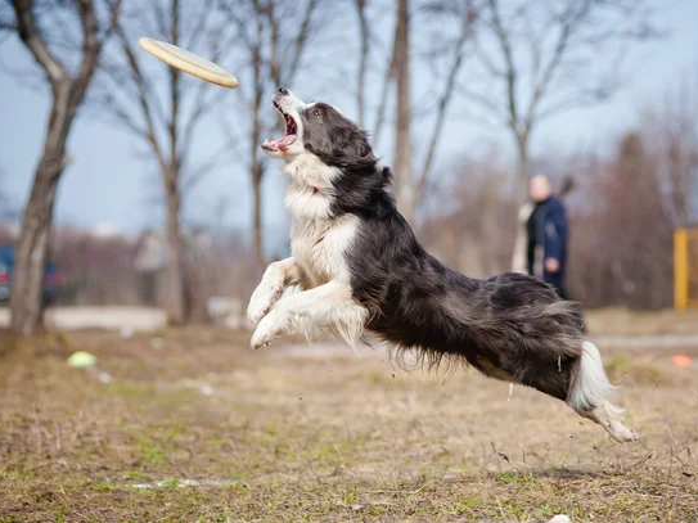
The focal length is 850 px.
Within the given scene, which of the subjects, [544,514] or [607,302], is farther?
[607,302]

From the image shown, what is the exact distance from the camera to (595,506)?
165 inches

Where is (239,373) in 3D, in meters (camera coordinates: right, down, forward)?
(-1.46, 1.50, 11.34)

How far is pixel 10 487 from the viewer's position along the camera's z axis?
4968 millimetres

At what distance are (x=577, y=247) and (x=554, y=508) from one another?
2667 centimetres

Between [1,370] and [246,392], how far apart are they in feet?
9.81

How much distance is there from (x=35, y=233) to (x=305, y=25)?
7.97 metres

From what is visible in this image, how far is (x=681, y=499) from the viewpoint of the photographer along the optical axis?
4.27 meters

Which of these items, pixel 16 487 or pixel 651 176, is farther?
pixel 651 176

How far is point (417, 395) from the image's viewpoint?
8.98m

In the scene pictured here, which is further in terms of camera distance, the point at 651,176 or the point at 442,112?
the point at 651,176

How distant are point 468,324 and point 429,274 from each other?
15.0 inches

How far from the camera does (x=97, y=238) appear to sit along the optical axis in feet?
149

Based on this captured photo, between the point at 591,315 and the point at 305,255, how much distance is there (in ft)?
65.7

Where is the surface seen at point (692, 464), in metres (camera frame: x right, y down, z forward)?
(2.08, 1.23, 5.11)

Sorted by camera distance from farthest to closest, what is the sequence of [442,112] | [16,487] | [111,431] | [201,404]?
[442,112] → [201,404] → [111,431] → [16,487]

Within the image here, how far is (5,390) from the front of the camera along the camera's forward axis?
28.4 ft

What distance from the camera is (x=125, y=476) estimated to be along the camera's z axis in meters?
5.60

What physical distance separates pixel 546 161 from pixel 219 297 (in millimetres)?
22011

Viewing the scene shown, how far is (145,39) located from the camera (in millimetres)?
6029

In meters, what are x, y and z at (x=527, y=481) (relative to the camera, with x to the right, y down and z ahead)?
(1.00, 1.23, 4.74)

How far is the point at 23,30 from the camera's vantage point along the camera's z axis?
37.6 feet

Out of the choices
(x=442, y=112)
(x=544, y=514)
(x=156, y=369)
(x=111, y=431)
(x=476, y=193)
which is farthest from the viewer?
(x=476, y=193)
